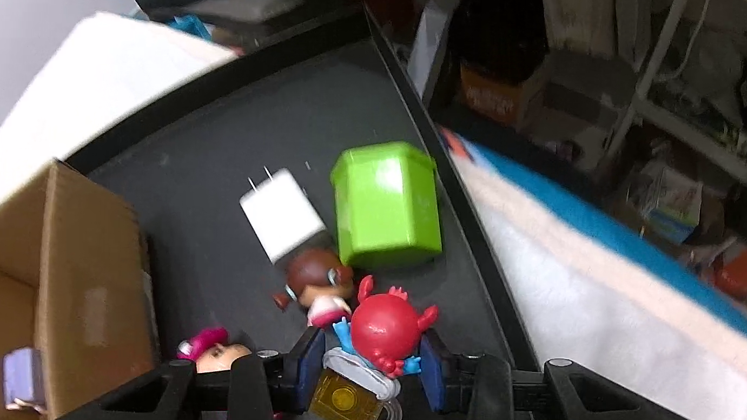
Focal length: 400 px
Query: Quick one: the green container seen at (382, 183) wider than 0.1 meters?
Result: no
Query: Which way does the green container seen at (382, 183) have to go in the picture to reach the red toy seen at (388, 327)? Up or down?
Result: down
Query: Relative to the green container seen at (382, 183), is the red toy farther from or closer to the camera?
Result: closer
